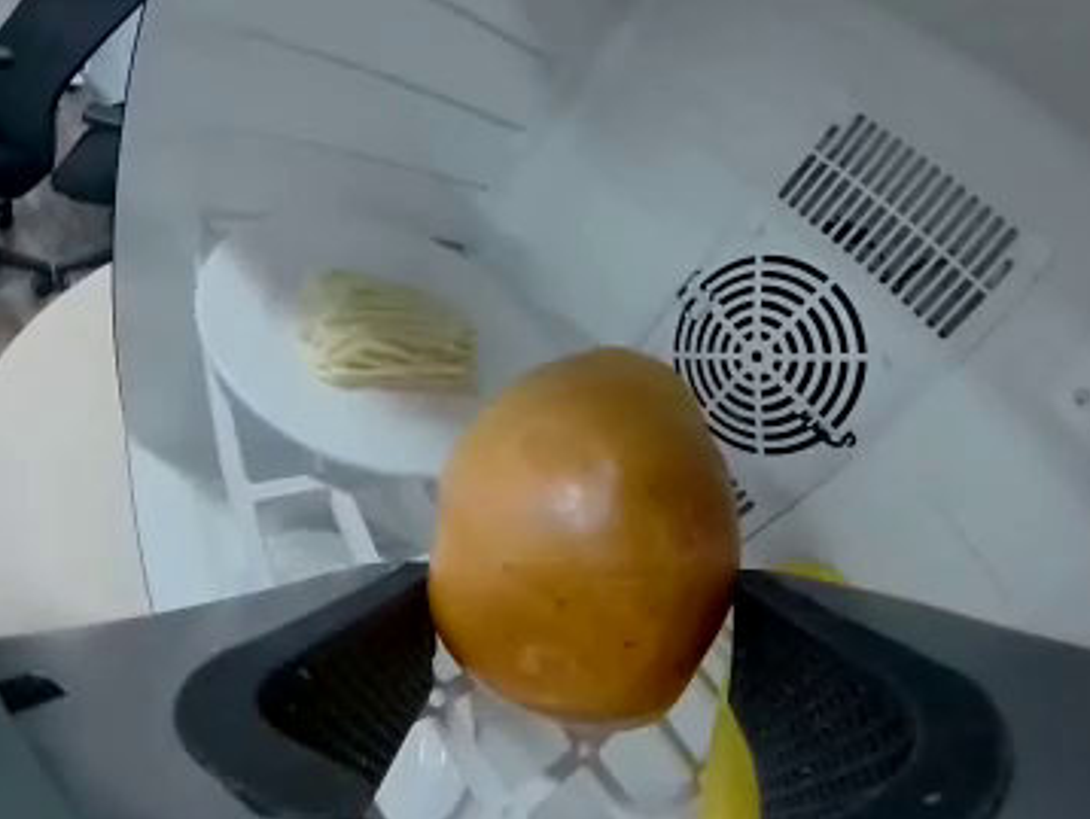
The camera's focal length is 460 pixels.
1. the depth at the orange at pixel 580,534? (Unit: millimetres) No need to be exact.
73 millimetres from the camera.
2. Tell me how far it is between the orange at pixel 580,534 and the fan vent at pixel 765,351. (Unit: millimetres) No need to be exact.
I'd say 125 millimetres.
3. Any idea how wide the fan vent at pixel 765,351 is? (Unit: millimetres) No need to be exact.
Around 78 millimetres, I'd say.
